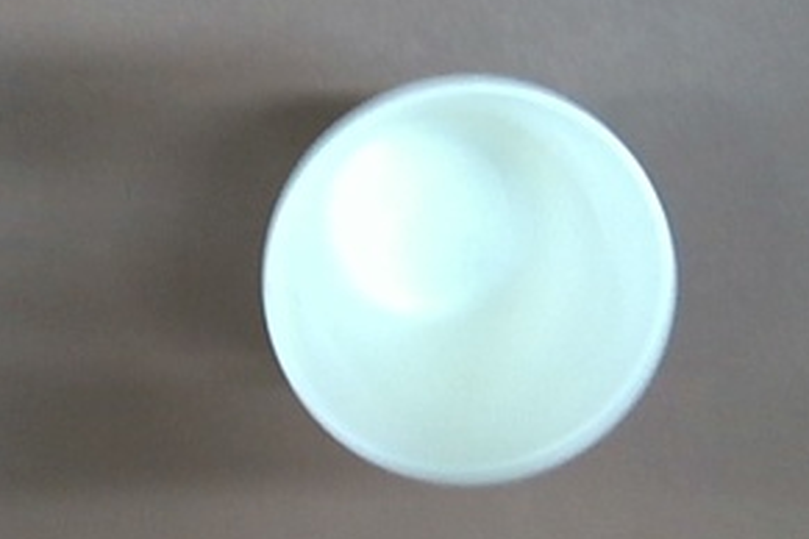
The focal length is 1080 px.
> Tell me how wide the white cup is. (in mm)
About 85 mm.
